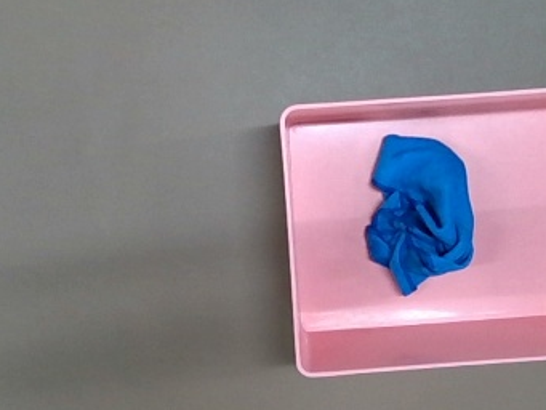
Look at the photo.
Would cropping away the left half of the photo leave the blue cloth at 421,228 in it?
yes
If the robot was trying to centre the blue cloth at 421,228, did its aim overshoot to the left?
yes
